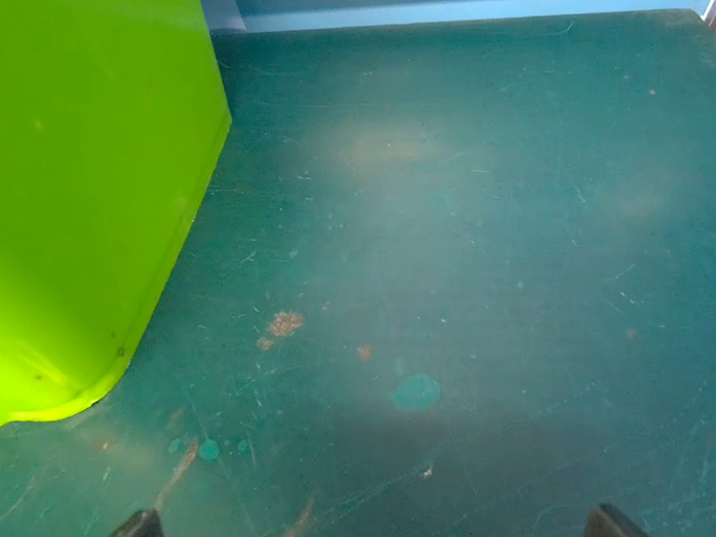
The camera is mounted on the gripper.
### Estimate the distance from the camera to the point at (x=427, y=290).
around 21.1 centimetres

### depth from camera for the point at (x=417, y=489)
around 15.5 centimetres

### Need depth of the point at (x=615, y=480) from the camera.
around 15.3 centimetres

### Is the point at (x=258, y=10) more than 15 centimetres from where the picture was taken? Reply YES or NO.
YES

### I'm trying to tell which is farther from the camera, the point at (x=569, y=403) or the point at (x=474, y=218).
the point at (x=474, y=218)

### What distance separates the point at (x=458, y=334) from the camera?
around 19.5 centimetres

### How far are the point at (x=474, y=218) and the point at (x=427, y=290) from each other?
around 5.4 centimetres

